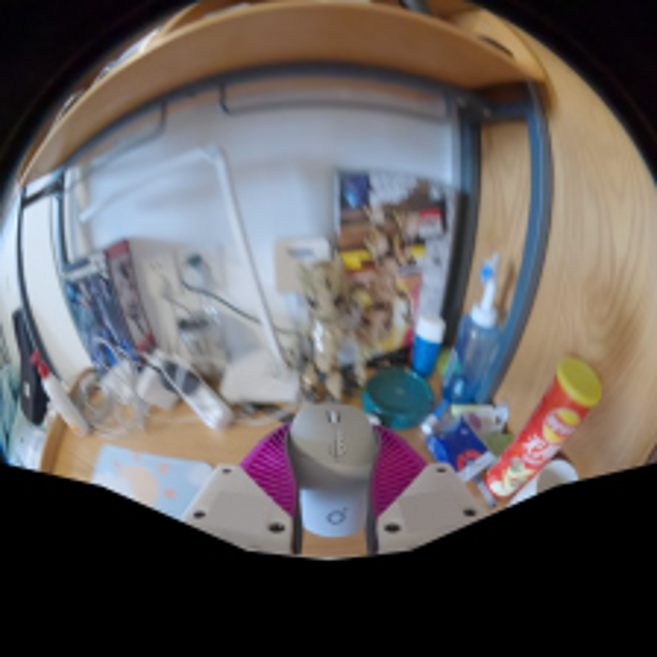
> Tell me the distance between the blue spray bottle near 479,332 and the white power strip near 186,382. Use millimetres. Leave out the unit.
460
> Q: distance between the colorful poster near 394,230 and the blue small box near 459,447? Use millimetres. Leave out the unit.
335
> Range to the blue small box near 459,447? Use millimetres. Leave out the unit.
306
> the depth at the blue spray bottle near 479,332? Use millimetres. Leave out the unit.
326
